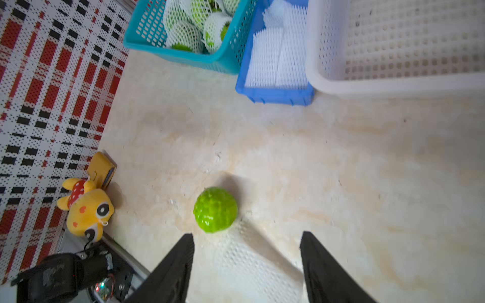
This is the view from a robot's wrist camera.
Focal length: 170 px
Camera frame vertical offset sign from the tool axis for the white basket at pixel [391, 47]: up
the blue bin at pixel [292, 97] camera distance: 27 cm
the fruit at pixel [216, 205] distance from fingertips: 19 cm
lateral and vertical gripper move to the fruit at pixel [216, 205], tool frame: left 5 cm and down 12 cm
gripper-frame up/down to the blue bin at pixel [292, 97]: up 4 cm
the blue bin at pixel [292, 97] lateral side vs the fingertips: right
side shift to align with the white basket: right 23 cm
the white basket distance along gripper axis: 24 cm
